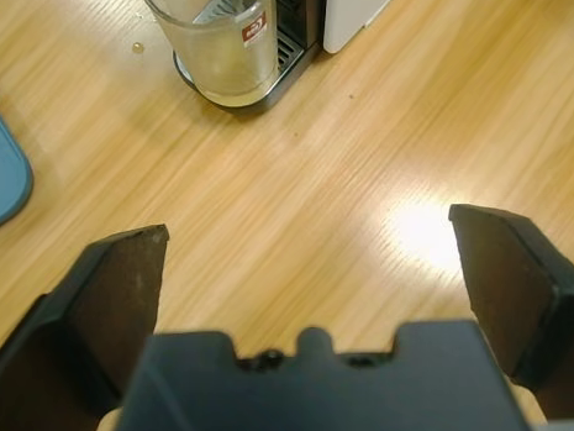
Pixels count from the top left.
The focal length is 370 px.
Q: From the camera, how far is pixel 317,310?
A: 27.1cm.
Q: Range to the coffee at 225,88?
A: 25.9cm.
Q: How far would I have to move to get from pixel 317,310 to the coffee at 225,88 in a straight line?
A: 17.0cm.
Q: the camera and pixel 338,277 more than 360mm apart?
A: No.
